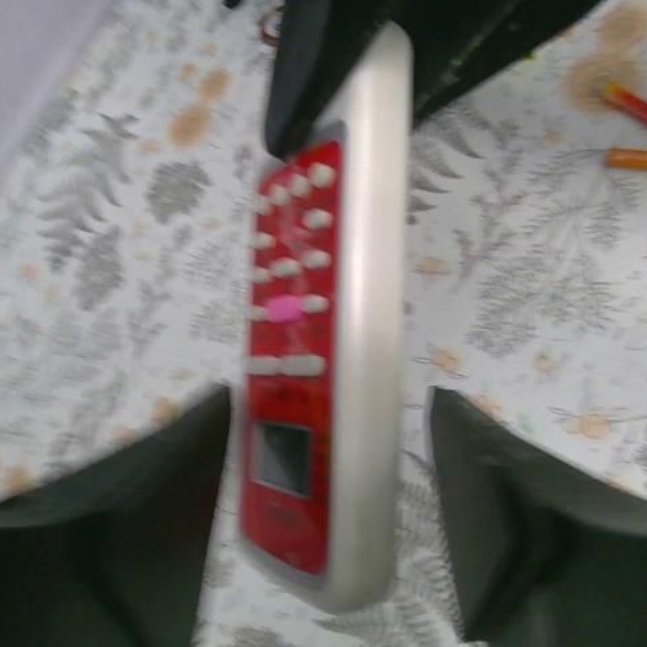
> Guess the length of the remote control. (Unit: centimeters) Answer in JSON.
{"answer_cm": 10.9}
